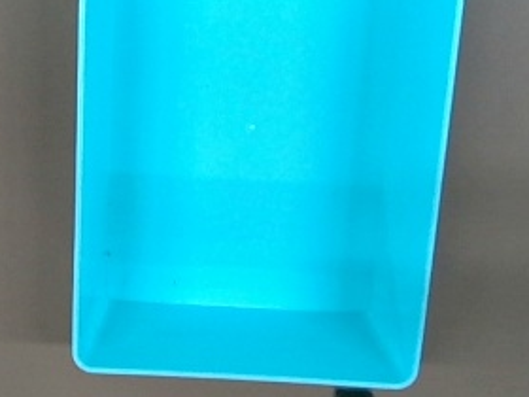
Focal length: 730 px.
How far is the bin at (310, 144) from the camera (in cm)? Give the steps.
True span ≈ 23.9 cm
Edges: (77, 131), (445, 152)
Span in the image = √((445 − 77)² + (152 − 131)²) = 369 px
Distance from the camera = focal length × true span ÷ span in the image = 730 × 23.9 ÷ 369 = 47.3 cm
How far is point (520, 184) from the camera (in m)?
0.56
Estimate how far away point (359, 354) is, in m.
0.52
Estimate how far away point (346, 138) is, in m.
0.56
